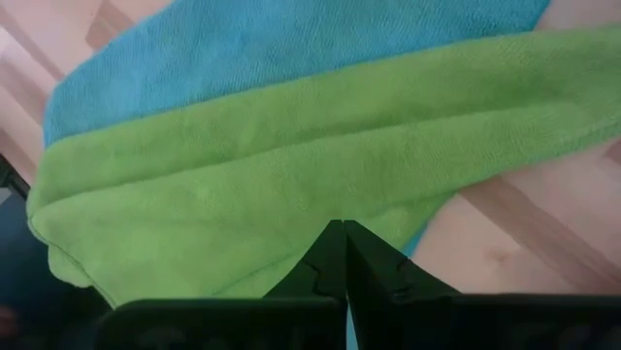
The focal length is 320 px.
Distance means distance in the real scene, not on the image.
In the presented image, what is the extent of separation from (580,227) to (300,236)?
141 mm

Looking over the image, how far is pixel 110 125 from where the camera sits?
23.4 centimetres

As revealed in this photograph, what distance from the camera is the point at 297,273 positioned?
67mm

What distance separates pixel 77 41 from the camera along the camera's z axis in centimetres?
24.4

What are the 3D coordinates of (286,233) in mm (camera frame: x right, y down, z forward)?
(-14, 33, 184)

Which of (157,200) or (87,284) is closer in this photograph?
(157,200)

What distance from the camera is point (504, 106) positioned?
0.451ft

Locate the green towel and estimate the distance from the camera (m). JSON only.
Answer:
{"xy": [290, 185], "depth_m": 0.173}

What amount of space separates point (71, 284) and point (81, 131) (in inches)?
5.38

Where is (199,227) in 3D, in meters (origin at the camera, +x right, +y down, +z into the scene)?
(-0.071, 0.032, 0.199)

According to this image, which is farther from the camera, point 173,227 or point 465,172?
point 173,227

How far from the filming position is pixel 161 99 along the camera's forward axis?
0.217 m

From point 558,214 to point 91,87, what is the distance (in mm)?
309

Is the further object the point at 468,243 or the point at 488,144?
the point at 468,243

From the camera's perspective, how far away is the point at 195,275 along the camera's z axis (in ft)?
0.687

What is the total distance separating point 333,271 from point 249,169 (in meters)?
0.124

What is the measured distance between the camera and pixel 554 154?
0.134m

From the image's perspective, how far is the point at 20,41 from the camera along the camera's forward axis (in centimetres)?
26.3
